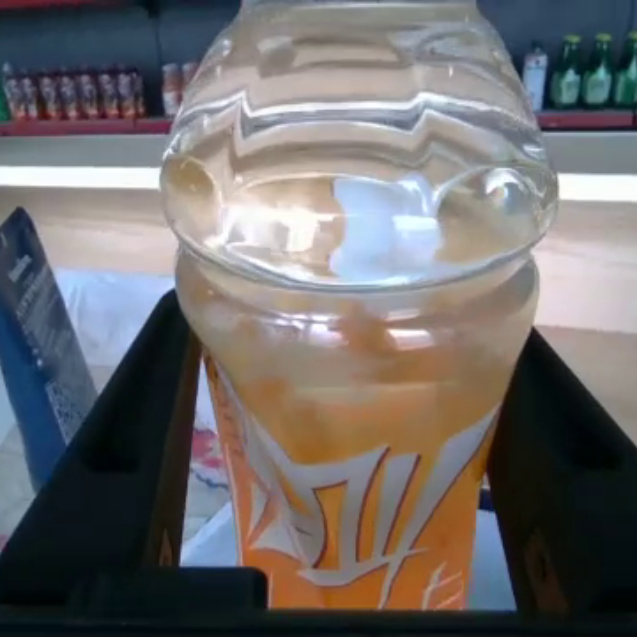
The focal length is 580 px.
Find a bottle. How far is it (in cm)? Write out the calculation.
Pixel: (597, 76)
Endpoints: (597, 36), (597, 107)
Size in the image = 107 − 36 = 71 px
Actual size ≈ 18.3 cm
Distance from the camera = focal length × actual size / size in the image = 580 × 18.3 / 71 = 149.5 cm
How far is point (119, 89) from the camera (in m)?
1.82
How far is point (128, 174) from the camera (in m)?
0.46
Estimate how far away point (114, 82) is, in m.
1.81
